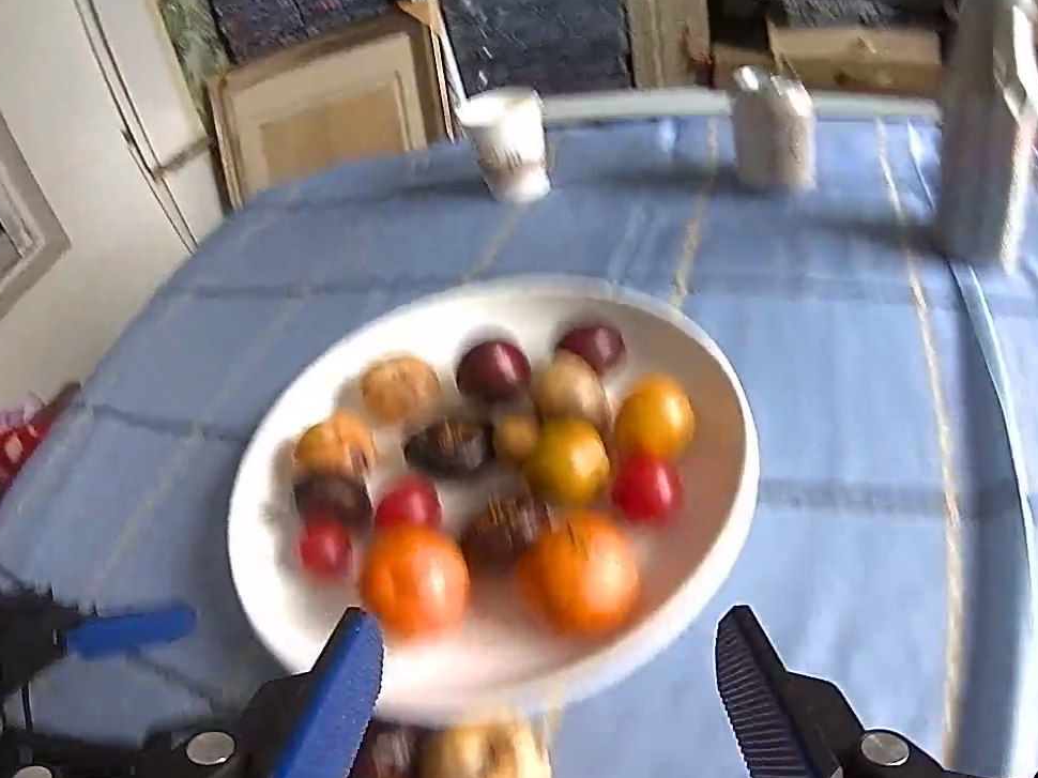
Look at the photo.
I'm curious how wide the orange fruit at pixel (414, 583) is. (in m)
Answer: 0.043
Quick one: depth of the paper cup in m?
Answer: 0.495
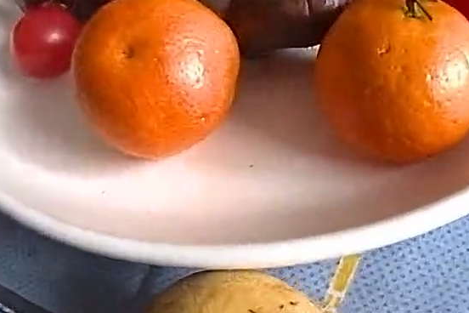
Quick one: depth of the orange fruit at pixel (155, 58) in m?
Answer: 0.123
